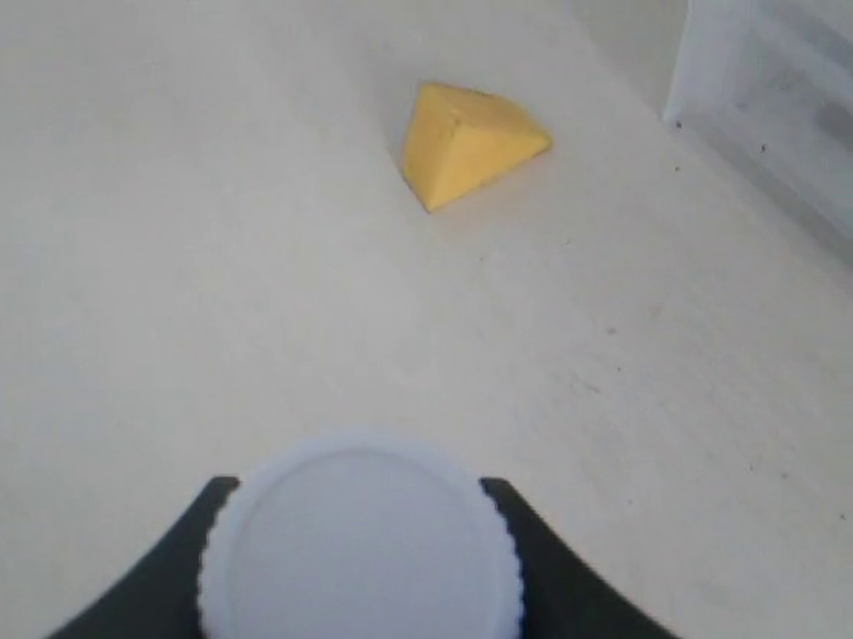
1. gripper aperture needed for the yellow sponge near (469,135)? I need it in cm. Just the number.
5.9
2. Give me the depth of the yellow sponge near (469,135). I need it in cm. Just the number.
32.7
